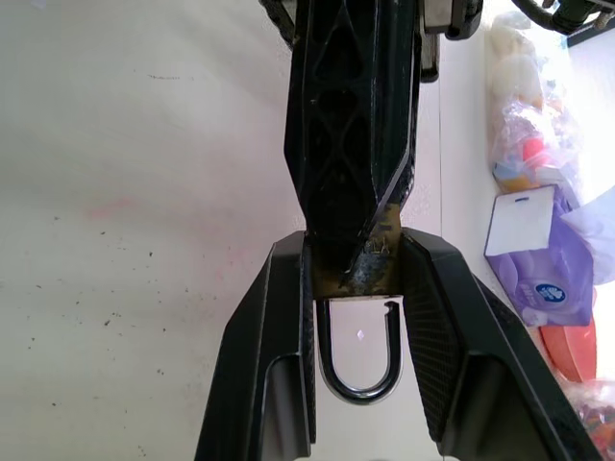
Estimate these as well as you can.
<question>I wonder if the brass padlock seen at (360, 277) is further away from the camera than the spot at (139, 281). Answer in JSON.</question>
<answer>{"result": false}</answer>
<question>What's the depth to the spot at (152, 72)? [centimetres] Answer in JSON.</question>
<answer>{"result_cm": 15.4}</answer>
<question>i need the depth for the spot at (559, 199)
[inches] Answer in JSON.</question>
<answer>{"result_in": 13.6}</answer>
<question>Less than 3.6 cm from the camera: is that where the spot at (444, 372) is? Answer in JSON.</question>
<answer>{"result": false}</answer>
